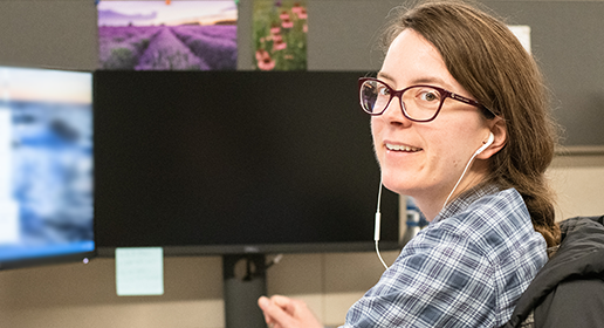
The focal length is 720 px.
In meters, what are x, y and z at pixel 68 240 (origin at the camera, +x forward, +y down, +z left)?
(1.41, 0.15, 0.46)

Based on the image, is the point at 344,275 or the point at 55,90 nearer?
the point at 55,90

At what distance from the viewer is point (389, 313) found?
0.82 metres

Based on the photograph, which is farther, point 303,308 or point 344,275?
point 344,275

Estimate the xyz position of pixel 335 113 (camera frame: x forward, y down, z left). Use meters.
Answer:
(1.53, -0.11, -0.07)

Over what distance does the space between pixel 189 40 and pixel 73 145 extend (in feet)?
1.15

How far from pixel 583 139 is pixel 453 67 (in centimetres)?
88

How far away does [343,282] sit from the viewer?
1655 millimetres

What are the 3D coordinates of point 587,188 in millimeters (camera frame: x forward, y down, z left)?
(1724, 57, -675)

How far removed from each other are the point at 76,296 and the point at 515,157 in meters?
1.00

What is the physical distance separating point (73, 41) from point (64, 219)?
0.41 meters

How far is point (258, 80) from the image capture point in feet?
4.93

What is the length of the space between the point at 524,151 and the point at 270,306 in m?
0.60

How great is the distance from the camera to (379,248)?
156 centimetres

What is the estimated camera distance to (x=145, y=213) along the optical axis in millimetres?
1472

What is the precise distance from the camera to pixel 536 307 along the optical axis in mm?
762

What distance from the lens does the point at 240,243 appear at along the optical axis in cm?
150

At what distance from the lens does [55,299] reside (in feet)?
5.10

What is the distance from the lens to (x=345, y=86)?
153 centimetres

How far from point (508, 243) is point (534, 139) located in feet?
0.69
